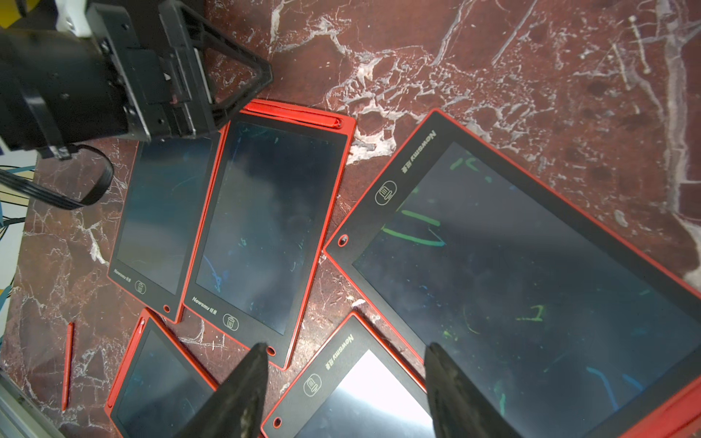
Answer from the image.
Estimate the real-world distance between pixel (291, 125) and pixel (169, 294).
roughly 228 millimeters
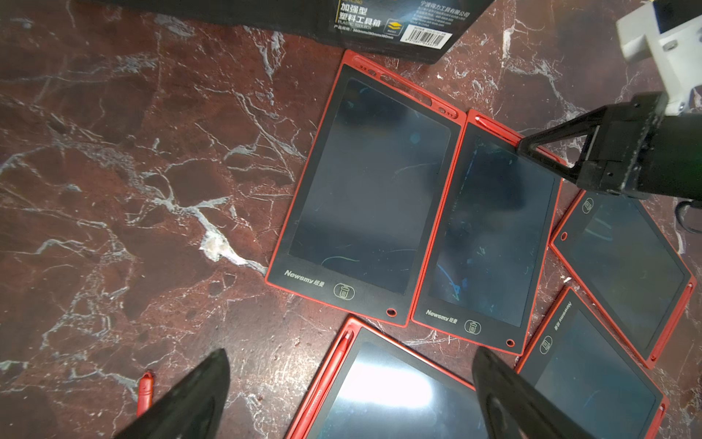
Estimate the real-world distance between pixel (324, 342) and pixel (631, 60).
roughly 527 millimeters
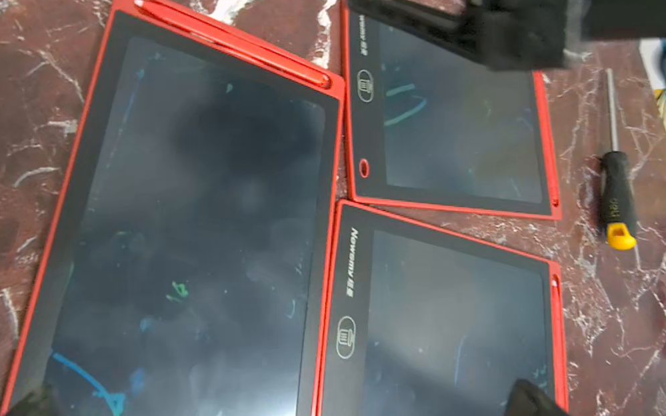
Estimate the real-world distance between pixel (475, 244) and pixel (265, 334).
roughly 175 millimeters
